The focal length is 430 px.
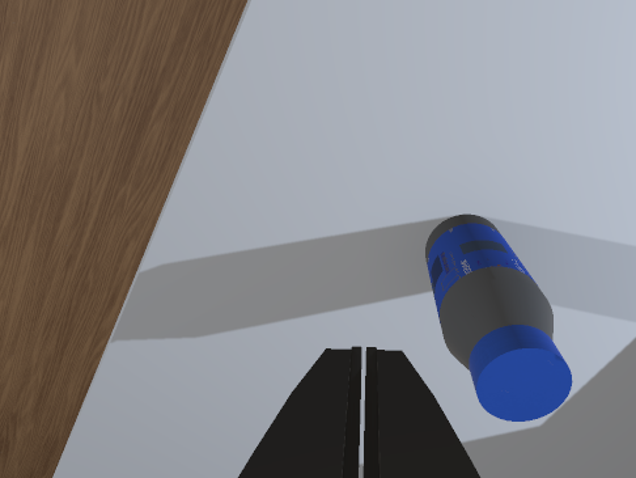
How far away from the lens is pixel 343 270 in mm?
243

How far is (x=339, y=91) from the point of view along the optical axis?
209mm

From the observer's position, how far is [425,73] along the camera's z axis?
0.200 m

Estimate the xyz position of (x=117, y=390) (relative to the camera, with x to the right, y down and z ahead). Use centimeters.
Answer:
(-13.4, 10.4, 30.1)

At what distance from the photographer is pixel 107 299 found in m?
1.324

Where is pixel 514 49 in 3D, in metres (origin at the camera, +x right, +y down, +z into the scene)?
(0.091, -0.086, 0.191)

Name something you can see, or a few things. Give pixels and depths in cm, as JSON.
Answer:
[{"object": "bottle", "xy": [496, 320], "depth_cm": 13.8}]

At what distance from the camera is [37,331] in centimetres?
140.6

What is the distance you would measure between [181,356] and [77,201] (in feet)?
3.582

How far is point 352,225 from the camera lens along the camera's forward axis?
9.16 inches

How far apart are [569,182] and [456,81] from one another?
78 mm

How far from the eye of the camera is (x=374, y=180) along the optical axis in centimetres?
22.2

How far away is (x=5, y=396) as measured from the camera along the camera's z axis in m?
1.530
